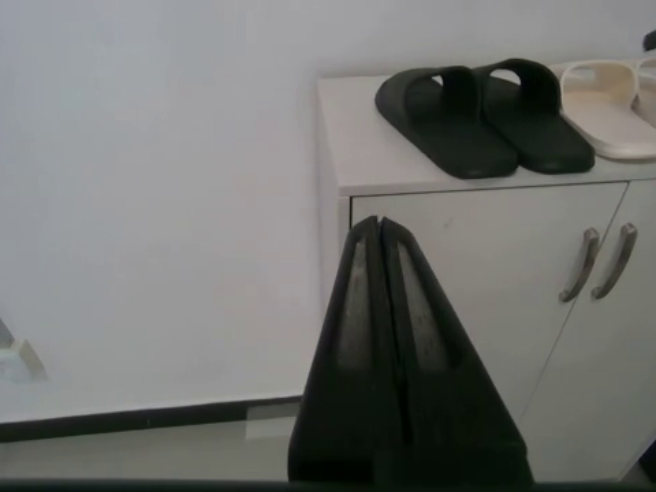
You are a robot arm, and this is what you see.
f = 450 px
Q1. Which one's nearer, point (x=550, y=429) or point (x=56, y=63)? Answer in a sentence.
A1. Checking point (x=550, y=429) against point (x=56, y=63), the one with less depth is point (x=56, y=63).

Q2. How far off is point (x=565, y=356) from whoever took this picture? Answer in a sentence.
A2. The z-distance from the camera to point (x=565, y=356) is 479 millimetres.

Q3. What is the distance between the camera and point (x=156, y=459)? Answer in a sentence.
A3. Measured from the camera, point (x=156, y=459) is 842 millimetres away.

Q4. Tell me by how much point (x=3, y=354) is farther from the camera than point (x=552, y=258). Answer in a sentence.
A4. Point (x=3, y=354) sits deeper in the scene than point (x=552, y=258), by 324 millimetres.

